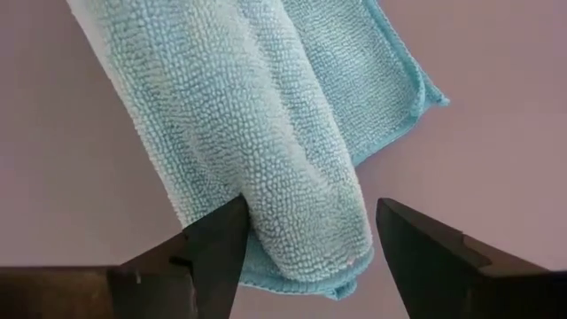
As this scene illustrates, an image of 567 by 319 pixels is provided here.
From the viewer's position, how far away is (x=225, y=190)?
106 mm

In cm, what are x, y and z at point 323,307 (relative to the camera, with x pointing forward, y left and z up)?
(14.6, -2.0, -7.5)

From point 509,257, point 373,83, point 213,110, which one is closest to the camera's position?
point 509,257

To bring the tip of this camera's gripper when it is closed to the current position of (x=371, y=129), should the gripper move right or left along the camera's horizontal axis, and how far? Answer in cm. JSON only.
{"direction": "right", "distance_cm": 3.4}

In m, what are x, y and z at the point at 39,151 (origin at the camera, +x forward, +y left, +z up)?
(0.136, 0.117, 0.004)

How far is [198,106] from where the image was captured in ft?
0.334

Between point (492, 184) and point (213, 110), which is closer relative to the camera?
point (213, 110)

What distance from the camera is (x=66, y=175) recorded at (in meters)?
0.136

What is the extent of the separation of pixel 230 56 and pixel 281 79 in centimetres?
2.1

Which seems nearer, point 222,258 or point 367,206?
point 222,258

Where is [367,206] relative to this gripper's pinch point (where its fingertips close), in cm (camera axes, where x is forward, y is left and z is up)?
(4.2, -3.3, -0.6)

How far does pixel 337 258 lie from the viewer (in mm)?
106

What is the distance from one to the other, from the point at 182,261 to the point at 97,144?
11.0 centimetres

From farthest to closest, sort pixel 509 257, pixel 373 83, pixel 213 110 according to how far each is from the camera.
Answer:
pixel 373 83
pixel 213 110
pixel 509 257

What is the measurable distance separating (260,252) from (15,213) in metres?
0.121

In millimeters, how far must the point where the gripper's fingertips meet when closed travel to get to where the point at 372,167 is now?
58

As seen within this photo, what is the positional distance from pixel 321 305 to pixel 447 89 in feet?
0.442

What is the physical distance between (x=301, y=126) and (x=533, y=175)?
0.477 feet

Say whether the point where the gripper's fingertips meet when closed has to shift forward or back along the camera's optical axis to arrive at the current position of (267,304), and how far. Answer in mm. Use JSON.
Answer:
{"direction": "forward", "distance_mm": 34}

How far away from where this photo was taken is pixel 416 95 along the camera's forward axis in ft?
0.484

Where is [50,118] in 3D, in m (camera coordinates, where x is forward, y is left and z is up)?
(0.137, 0.113, 0.020)

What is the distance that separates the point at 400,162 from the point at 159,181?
12.5 centimetres

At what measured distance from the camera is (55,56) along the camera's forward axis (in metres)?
0.138

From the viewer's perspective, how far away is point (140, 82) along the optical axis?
0.103 meters

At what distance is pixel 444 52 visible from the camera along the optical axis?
0.159 m

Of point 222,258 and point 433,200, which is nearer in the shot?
point 222,258

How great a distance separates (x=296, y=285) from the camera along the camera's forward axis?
0.348 feet
